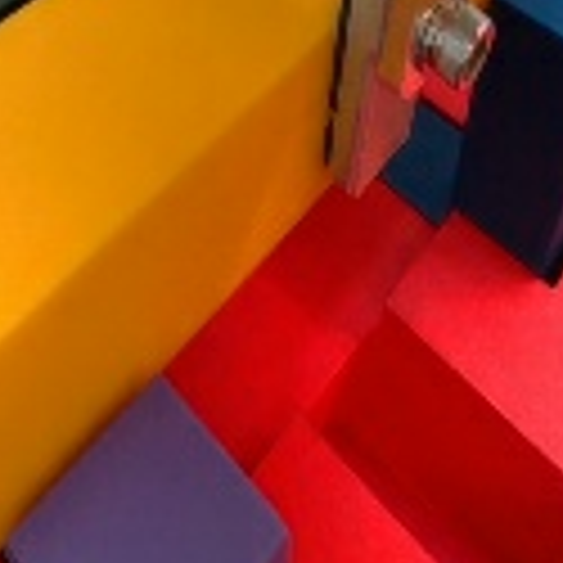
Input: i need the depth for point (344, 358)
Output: about 195 mm
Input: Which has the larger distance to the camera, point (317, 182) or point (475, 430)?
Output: point (475, 430)
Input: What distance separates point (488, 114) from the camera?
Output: about 180 mm
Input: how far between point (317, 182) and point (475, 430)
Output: about 78 mm
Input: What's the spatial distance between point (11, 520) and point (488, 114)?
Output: about 133 mm
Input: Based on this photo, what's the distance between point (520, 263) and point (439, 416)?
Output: about 39 mm
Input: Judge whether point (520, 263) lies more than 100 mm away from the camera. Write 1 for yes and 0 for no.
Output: 1
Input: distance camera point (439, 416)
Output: about 195 mm
